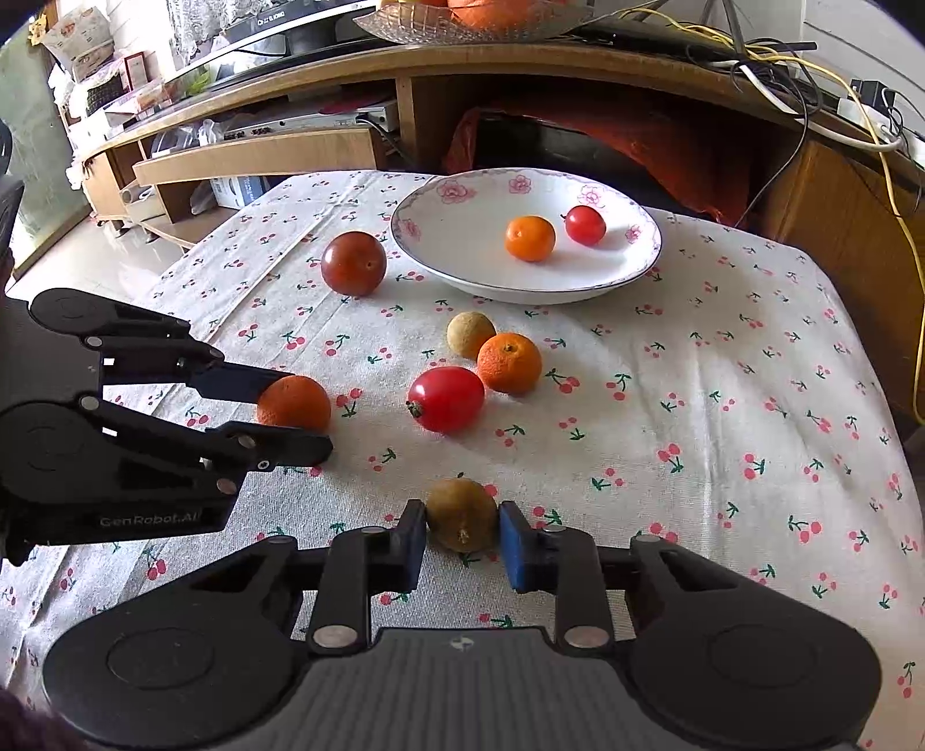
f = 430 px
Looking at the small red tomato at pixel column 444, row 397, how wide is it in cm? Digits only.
3
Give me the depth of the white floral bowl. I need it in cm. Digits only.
30
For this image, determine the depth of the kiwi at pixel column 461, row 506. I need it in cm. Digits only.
13
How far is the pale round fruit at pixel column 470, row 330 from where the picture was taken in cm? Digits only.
22
